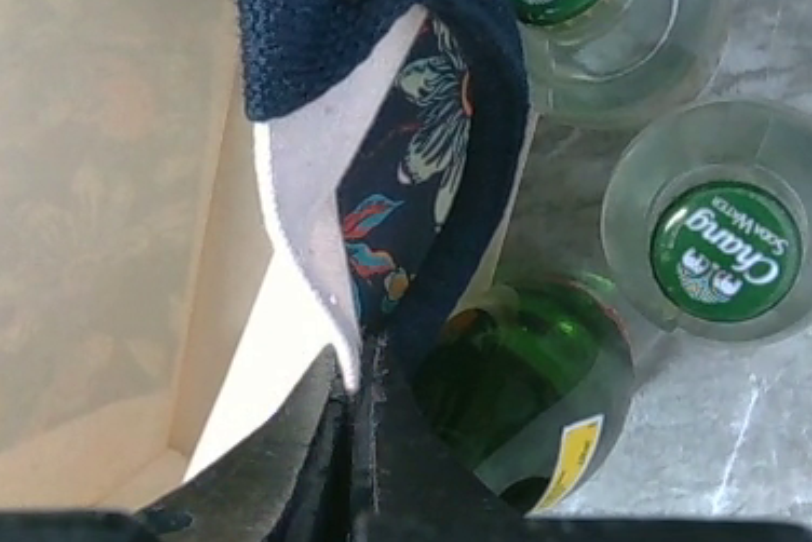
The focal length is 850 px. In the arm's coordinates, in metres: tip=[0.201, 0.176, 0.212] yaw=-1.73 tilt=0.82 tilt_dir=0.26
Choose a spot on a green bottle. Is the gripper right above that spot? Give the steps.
Green bottle: at (528, 383)
Where the gripper would land: (433, 325)
Gap right in the image ≈ 0.004 m
Gap up in the image ≈ -0.029 m
Image right, in the arm's axes = (cos(yaw), sin(yaw)) = (cos(-1.73), sin(-1.73)) = (-0.159, -0.987)
Image up, in the arm's axes = (-sin(yaw), cos(yaw)) = (0.987, -0.159)
Move = gap right × image right + gap up × image up = 0.004 × (-0.159, -0.987) + (-0.029) × (0.987, -0.159) = (-0.029, 0.001) m
Goal = tip + move = (0.201, 0.176) + (-0.029, 0.001) = (0.172, 0.177) m
Distance to move = √((-0.029)² + 0.001²) = 0.029 m
Lined up (within 0.02 m)? 0.029 ≥ 0.02, so no
